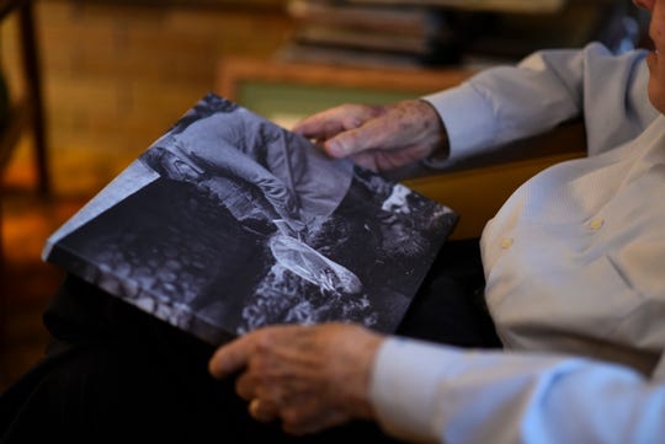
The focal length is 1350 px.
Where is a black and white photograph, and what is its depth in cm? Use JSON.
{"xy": [250, 230], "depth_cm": 123.2}
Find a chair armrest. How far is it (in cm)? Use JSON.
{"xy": [495, 175], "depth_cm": 147.3}
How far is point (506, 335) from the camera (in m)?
1.247
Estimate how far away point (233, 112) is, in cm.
135.9
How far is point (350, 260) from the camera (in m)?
1.273
